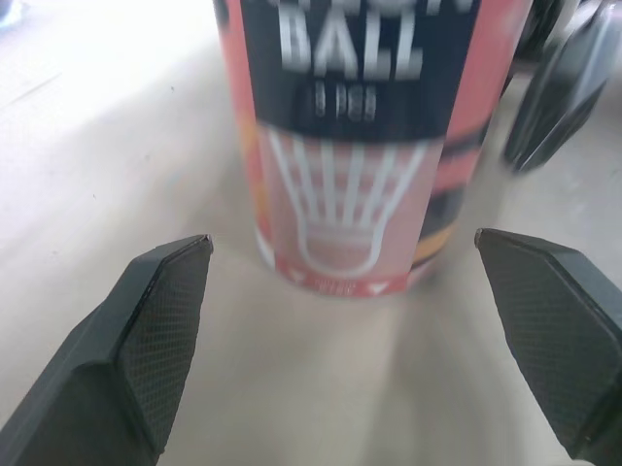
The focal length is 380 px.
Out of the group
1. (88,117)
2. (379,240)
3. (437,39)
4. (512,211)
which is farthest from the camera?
(88,117)

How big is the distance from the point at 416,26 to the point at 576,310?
5.3 centimetres

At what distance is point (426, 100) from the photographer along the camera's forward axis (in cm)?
6.8

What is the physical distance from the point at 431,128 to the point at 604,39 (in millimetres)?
76

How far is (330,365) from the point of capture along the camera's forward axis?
0.10m

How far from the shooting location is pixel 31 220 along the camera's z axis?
0.455ft

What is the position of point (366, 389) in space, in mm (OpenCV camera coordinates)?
(14, 40, 98)

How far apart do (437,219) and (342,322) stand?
4.0 centimetres

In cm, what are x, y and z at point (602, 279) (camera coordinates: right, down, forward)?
(5.0, 0.8, 6.5)

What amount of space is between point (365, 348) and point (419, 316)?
0.02m

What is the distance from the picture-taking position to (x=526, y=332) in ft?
0.26

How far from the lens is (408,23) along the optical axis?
0.06 meters

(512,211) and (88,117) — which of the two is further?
(88,117)

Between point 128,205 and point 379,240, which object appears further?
point 128,205

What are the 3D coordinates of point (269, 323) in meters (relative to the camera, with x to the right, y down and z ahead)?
(-0.012, 0.026, 0.109)

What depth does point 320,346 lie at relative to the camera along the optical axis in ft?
0.34

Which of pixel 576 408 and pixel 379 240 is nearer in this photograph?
pixel 576 408

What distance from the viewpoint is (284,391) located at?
0.10 meters

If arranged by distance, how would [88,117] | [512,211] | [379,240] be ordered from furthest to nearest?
[88,117]
[512,211]
[379,240]

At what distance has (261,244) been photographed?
115mm

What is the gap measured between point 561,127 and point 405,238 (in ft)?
0.17

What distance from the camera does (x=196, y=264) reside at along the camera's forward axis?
0.09m
